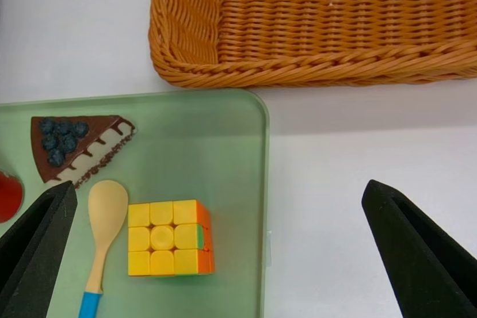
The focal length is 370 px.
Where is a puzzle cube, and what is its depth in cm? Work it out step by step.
Location: (168, 231)
Edge pixels: (167, 201), (171, 275)
Size in pixels = √((171 − 167)² + (275 − 201)²) = 74 px
True size ≈ 5.5 cm
Distance = focal length × true size ÷ size in pixels = 370 × 5.5 ÷ 74 = 27.5 cm
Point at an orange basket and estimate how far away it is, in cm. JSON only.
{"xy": [227, 43], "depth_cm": 34.6}
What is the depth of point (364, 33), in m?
0.316
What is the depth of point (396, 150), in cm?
30.3
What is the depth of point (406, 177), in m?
0.297
